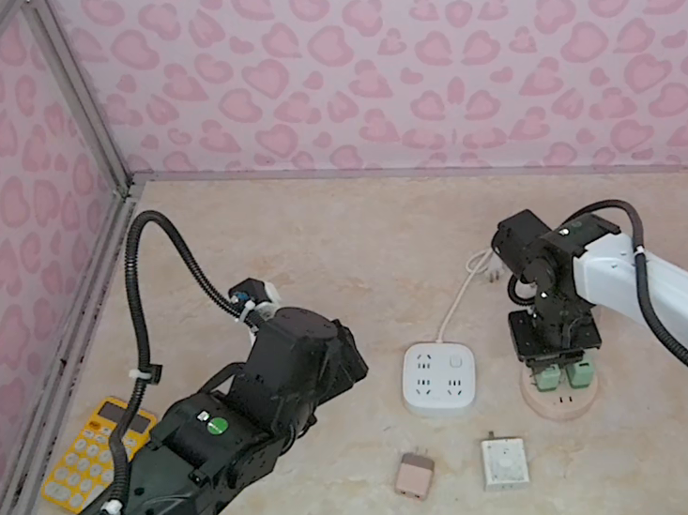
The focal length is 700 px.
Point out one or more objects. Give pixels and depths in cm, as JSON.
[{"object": "pink charger plug", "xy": [416, 469], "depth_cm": 88.1}, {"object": "white charger plug", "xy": [505, 460], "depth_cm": 87.6}, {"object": "white square power strip", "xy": [438, 378], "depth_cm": 95.1}]
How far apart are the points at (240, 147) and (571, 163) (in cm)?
58.5
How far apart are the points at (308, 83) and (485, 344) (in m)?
0.499
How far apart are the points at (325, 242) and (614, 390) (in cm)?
49.8
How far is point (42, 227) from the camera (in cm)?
104.9
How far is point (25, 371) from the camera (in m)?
1.002
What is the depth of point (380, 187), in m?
1.221
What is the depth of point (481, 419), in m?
0.943
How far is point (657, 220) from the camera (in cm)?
117.2
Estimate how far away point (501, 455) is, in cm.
88.1
